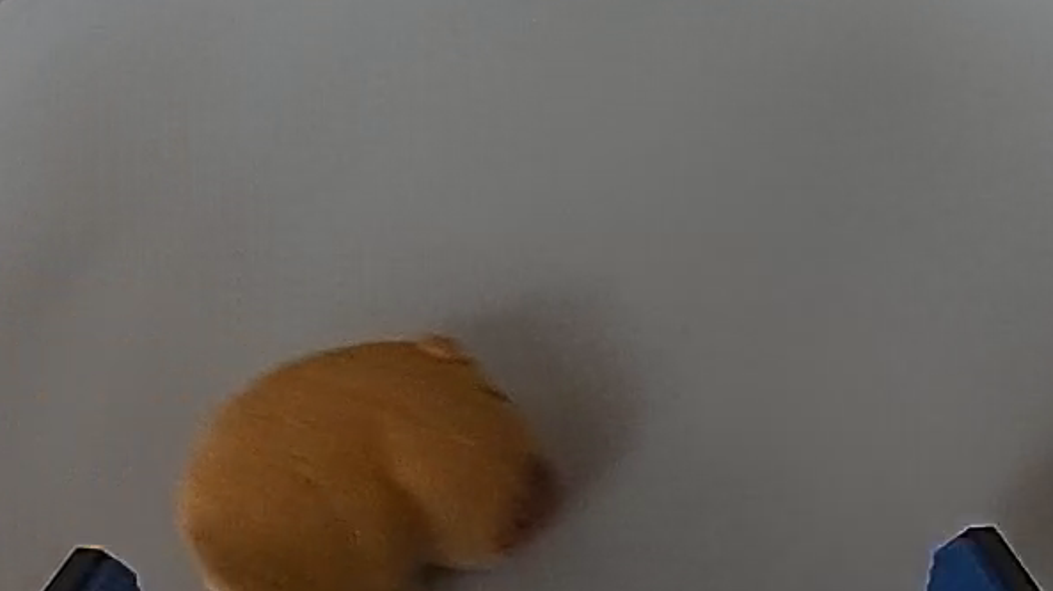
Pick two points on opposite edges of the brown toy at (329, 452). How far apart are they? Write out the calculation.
Physical span ~ 3.2 cm
Opposite edges: (272, 373), (425, 585)
Apparent span = sqrt((425 - 272)**2 + (585 - 373)**2) = 261 px
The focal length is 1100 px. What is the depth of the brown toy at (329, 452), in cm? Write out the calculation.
Distance = focal length * physical span / apparent span = 1100 * 3.2 / 261 = 13.5 cm
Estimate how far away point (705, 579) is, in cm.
13.6
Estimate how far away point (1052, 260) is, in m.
0.154
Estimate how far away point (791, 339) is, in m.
0.156
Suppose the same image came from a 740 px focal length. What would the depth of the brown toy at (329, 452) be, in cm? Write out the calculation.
Distance = focal length * physical span / apparent span = 740 * 3.2 / 261 = 9.1 cm
